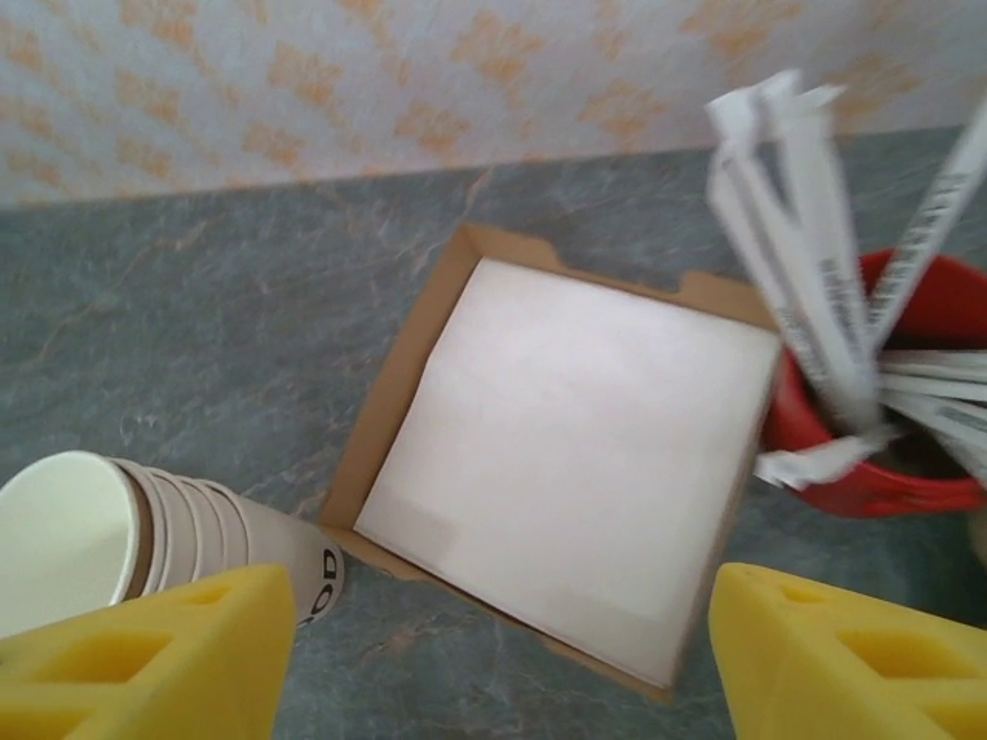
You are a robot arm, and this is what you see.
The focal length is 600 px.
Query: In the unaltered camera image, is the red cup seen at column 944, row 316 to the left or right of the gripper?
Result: right
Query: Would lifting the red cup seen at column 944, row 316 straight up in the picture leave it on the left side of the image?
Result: no
